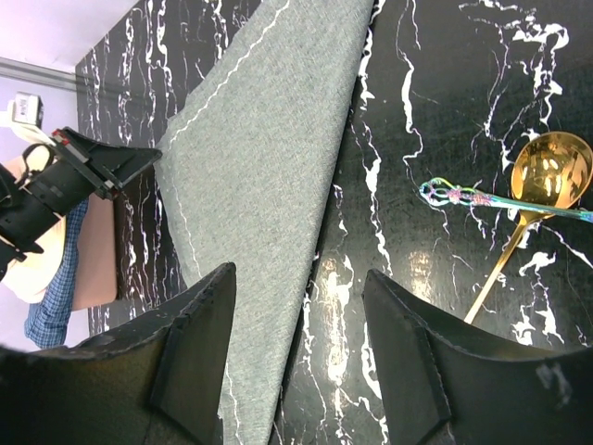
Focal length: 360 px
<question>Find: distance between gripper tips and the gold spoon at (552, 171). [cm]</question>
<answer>approximately 16 cm</answer>
